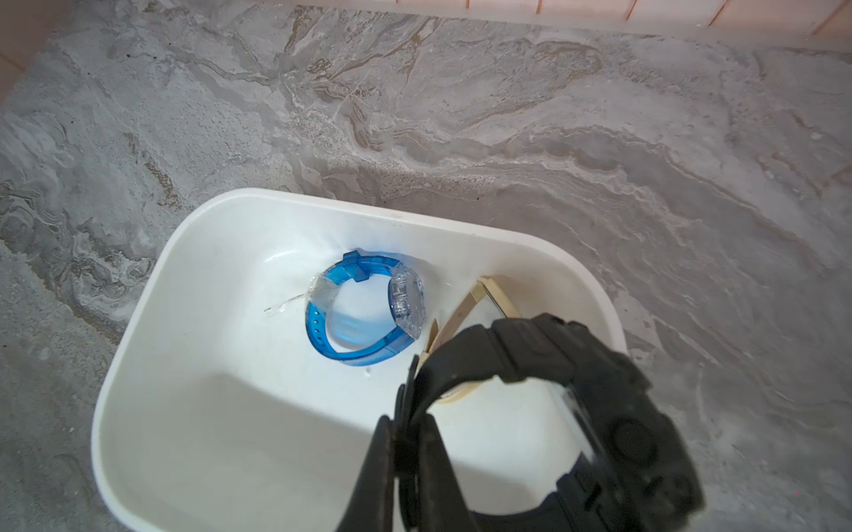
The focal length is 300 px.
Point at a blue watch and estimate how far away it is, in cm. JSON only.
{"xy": [359, 267], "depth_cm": 20.1}
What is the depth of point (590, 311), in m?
0.135
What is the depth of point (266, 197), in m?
0.185
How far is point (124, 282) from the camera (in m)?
0.262
